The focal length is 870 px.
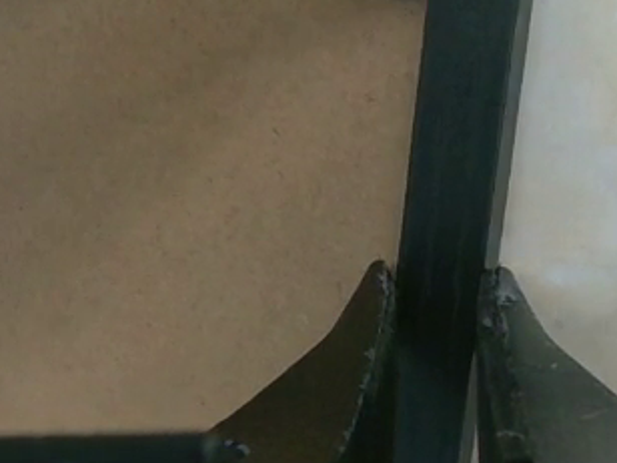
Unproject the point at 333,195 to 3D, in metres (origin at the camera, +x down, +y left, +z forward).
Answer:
(-0.007, -0.005, 0.157)

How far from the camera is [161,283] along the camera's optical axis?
6.88 inches

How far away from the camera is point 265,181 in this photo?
162mm

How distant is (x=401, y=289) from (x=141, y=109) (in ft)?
0.20

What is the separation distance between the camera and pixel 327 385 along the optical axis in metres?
0.09

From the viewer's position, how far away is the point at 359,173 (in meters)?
0.15

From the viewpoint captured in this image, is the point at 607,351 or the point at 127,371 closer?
the point at 607,351

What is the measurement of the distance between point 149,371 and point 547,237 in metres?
0.08

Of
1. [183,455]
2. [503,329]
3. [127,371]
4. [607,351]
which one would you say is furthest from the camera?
[127,371]

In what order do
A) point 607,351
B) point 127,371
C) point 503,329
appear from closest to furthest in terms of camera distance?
1. point 503,329
2. point 607,351
3. point 127,371

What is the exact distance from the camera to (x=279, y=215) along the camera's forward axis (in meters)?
0.16

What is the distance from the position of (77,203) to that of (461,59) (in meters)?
0.08

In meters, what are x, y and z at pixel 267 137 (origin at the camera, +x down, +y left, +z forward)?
(-0.017, 0.007, 0.160)

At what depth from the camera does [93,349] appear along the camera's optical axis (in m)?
0.18

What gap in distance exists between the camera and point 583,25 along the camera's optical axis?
0.462 feet

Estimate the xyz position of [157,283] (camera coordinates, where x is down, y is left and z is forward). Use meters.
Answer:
(0.010, 0.028, 0.175)

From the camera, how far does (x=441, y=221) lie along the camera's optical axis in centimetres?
14.3

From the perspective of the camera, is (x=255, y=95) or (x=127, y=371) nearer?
(x=255, y=95)

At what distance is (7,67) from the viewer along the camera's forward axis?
17.9 centimetres

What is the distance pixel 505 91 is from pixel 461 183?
0.02m
